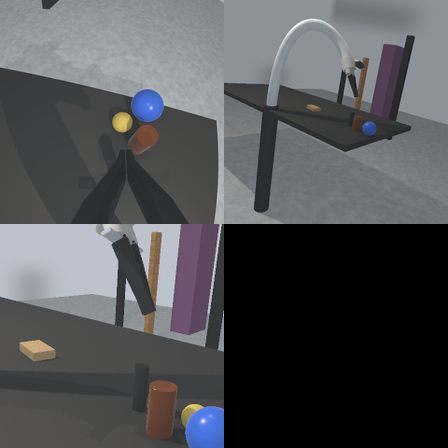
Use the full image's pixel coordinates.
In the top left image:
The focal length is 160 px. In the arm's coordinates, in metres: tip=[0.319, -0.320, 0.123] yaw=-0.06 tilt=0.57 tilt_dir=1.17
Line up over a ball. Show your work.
Ball: at (122, 122)
Where the gripper would land: (114, 168)
Gap right in the picture ≈ 0.021 m
Gap up in the picture ≈ 0.087 m
Picture right, in the arm's axes = (cos(yaw), sin(yaw)) = (cos(-0.06), sin(-0.06)) = (0.998, -0.060)
Picture up, in the arm's axes = (-sin(yaw), cos(yaw)) = (0.060, 0.998)
Move = gap right × picture right + gap up × picture up = 0.021 × (0.998, -0.060) + 0.087 × (0.060, 0.998) = (0.026, 0.086) m
Goal = tip + move = (0.319, -0.320) + (0.026, 0.086) = (0.345, -0.234) m
Length of the move = √(0.026² + 0.086²) = 0.090 m
Lined up before the move (within 0.02 m)? 0.090 ≥ 0.02, so no
